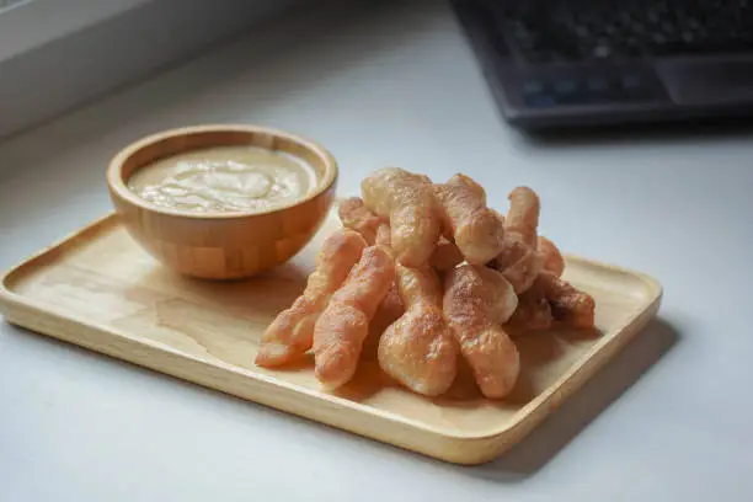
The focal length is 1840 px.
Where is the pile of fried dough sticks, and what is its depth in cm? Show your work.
Position in the image: (428, 286)
Endpoints: (266, 330), (564, 261)
Size in the image = sqrt((564 - 266)**2 + (330 - 261)**2) = 306 px
True size ~ 13.7 cm
Distance from the camera = focal length * true size / size in the image = 1840 * 13.7 / 306 = 82.4 cm
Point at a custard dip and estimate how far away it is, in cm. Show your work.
Position in the image: (224, 180)
Endpoints: (128, 182), (315, 177)
Size in the image = sqrt((315 - 128)**2 + (182 - 177)**2) = 187 px
True size ~ 9.2 cm
Distance from the camera = focal length * true size / size in the image = 1840 * 9.2 / 187 = 90.5 cm
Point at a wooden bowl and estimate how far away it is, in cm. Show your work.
Position in the image: (220, 229)
Endpoints: (115, 204), (329, 209)
Size in the image = sqrt((329 - 115)**2 + (209 - 204)**2) = 214 px
True size ~ 10.2 cm
Distance from the camera = focal length * true size / size in the image = 1840 * 10.2 / 214 = 87.7 cm
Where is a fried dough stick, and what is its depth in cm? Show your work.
Position in the image: (351, 316)
Endpoints: (322, 383), (383, 246)
Size in the image = sqrt((383 - 322)**2 + (383 - 246)**2) = 150 px
True size ~ 6.6 cm
Distance from the camera = focal length * true size / size in the image = 1840 * 6.6 / 150 = 81.0 cm
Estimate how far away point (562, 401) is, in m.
0.817
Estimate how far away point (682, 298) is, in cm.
91.7
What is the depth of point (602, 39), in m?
1.184
